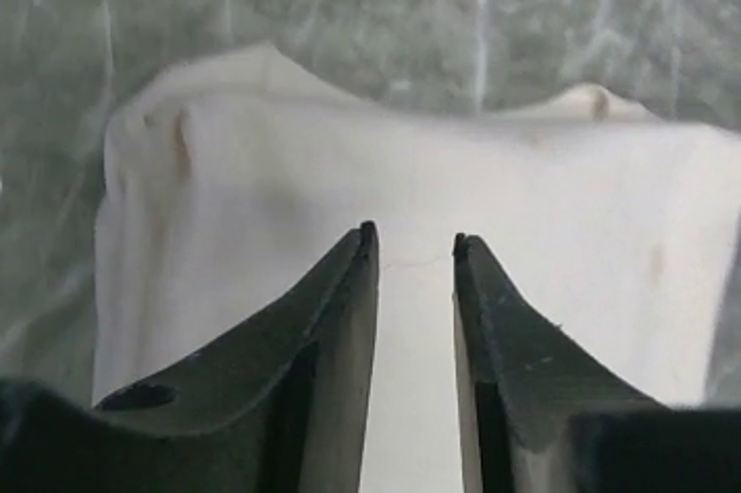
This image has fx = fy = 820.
distance gripper fingertips→the cream-white cloth located at (244, 163)? Roughly is fine.
Answer:
8 centimeters
